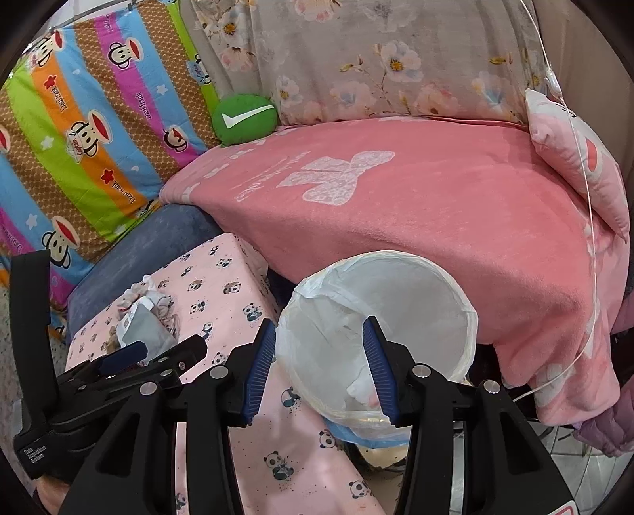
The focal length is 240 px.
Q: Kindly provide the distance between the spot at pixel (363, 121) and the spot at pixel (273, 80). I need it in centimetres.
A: approx. 50.9 cm
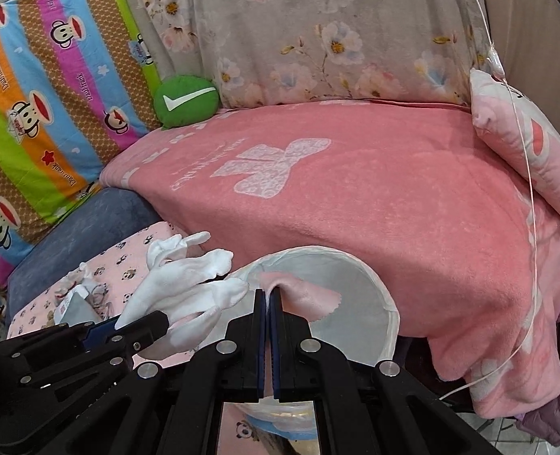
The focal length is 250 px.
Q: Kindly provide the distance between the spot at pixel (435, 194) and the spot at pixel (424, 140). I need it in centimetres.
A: approx. 21.3 cm
